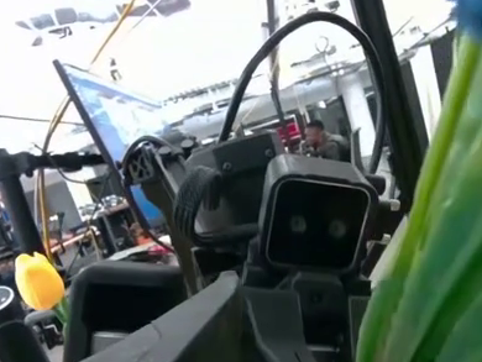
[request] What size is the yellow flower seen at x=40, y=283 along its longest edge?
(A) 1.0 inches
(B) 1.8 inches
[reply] (B)
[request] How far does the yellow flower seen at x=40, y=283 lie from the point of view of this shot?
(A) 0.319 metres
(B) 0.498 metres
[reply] (A)
